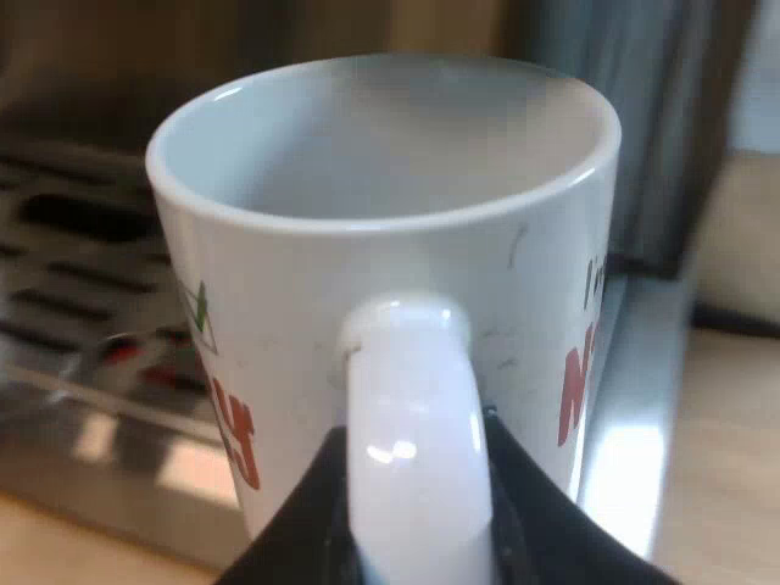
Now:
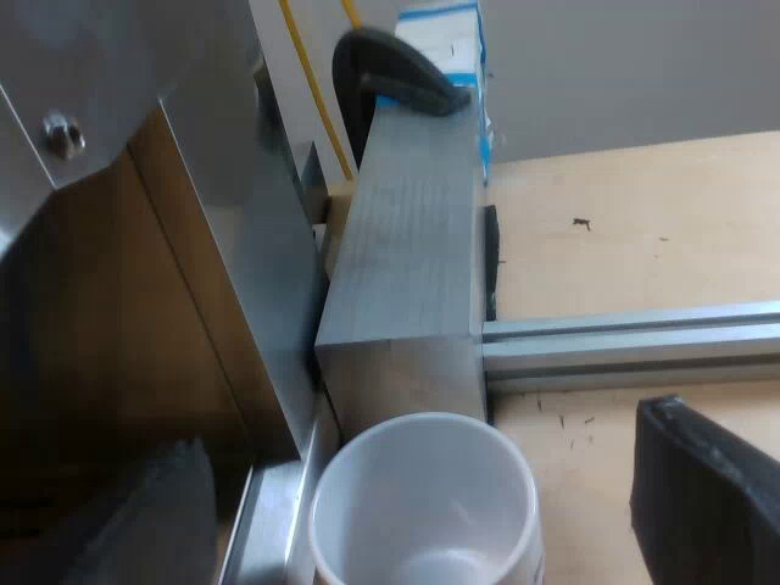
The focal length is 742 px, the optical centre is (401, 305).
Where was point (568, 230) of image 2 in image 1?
out of view
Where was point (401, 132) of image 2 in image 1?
out of view
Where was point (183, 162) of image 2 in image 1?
out of view
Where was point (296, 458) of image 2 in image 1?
[675, 285]
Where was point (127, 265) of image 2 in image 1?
out of view
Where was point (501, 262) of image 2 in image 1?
out of view
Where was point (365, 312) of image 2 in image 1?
out of view
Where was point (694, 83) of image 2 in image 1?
out of view
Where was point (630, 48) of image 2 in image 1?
out of view
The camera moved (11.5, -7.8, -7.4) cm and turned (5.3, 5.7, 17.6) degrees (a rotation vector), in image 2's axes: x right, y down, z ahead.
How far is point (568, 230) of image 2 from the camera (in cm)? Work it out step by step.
Match in image 1: out of view, so can't triangulate
Depth: about 54.2 cm
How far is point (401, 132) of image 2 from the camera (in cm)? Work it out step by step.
Match in image 1: out of view, so can't triangulate
Depth: about 53.2 cm
